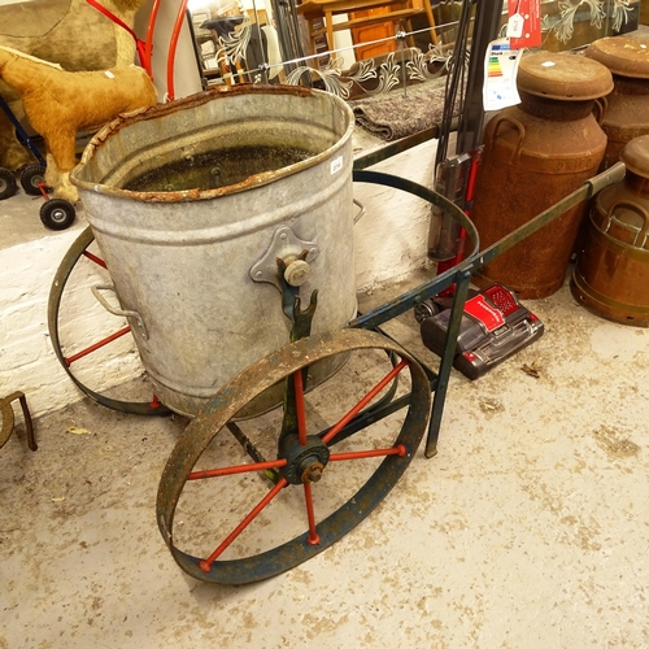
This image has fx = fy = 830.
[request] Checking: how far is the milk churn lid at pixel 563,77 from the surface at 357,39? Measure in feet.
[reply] approximately 1.7 feet
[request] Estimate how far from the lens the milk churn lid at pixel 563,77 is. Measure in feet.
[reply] approximately 6.2 feet
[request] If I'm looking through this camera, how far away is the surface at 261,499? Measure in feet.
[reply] approximately 5.8 feet
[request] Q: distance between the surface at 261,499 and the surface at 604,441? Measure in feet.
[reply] approximately 2.5 feet
